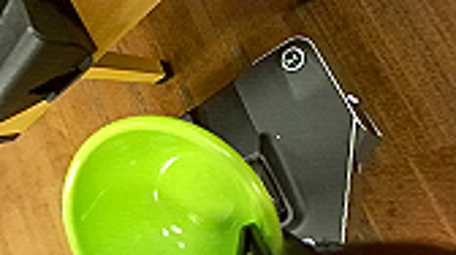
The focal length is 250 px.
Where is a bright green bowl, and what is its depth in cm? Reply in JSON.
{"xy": [164, 193], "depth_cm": 17.3}
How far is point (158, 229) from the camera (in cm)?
16.8
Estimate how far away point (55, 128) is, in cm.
173.9
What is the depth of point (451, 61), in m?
0.677
